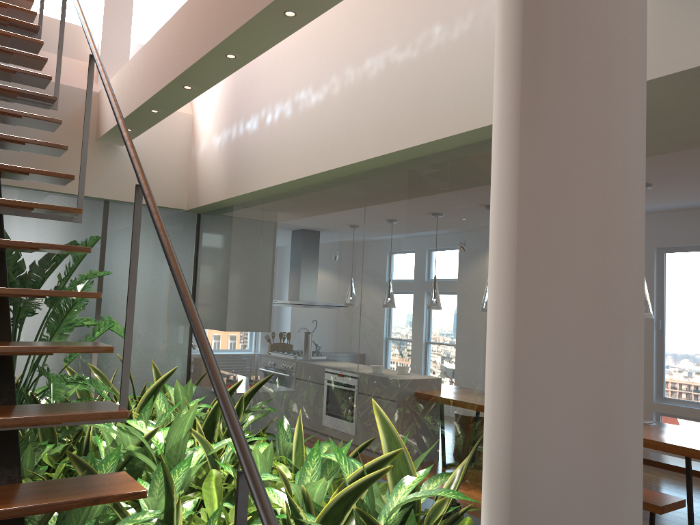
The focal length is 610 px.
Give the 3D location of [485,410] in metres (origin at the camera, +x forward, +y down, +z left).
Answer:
(1.34, 0.33, -0.30)

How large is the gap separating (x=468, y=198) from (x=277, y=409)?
1.99m

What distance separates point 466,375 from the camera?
2.63 metres

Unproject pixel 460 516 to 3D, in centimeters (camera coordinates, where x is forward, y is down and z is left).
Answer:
(229, 96, -42)

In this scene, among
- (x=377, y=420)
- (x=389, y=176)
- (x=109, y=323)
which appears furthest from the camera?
(x=109, y=323)

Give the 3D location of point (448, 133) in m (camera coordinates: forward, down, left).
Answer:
(2.63, -0.56, -0.43)

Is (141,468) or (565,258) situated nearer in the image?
(565,258)

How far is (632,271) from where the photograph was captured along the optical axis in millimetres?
1225

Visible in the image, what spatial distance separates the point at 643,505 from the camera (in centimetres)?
379

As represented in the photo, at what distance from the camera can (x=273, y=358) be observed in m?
4.00

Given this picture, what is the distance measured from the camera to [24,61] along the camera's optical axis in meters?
3.47

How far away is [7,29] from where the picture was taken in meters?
3.76

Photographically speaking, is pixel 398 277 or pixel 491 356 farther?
pixel 398 277

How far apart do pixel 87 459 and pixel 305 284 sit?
1756 millimetres

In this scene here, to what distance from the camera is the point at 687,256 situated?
6.45m

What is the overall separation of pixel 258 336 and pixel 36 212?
6.67 ft

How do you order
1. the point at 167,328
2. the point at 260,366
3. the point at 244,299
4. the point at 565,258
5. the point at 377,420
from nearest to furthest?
1. the point at 565,258
2. the point at 377,420
3. the point at 260,366
4. the point at 244,299
5. the point at 167,328

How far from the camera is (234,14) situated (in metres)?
2.72

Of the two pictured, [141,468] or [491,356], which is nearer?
[491,356]

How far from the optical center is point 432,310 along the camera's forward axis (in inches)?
112

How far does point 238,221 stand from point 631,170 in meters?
3.67

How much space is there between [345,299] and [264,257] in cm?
104

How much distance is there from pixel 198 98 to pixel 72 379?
2676 millimetres
